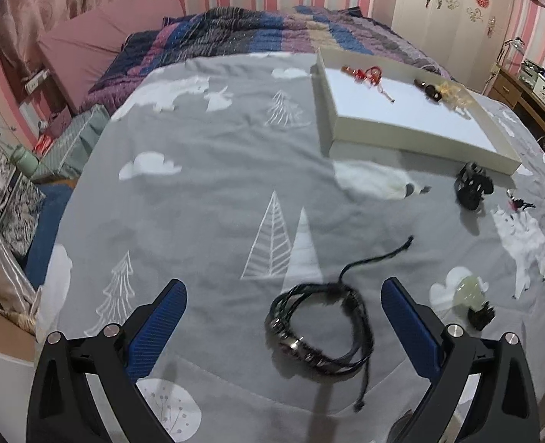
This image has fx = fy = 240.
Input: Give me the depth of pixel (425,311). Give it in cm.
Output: 7.4 centimetres
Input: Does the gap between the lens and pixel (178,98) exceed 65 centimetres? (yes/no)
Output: no
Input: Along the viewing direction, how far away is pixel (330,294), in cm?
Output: 16.1 centimetres
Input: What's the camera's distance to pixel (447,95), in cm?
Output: 30.8 centimetres
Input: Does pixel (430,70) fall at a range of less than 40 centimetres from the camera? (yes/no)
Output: no
